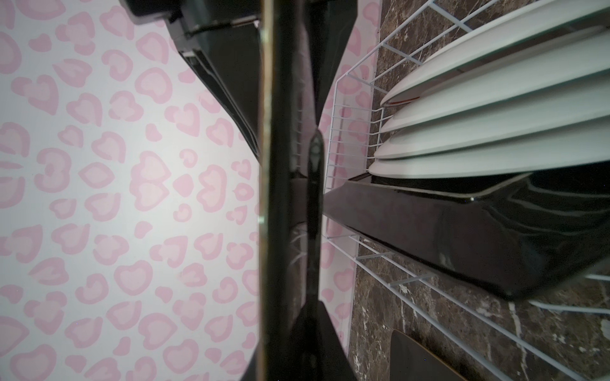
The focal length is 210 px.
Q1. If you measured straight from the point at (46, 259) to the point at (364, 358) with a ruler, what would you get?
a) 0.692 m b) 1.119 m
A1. a

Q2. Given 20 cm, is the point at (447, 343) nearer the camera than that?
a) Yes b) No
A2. b

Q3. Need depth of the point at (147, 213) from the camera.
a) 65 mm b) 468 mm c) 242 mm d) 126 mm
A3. b

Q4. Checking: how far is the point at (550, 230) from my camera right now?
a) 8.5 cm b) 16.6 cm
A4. a

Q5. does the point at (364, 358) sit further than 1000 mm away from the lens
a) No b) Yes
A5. a

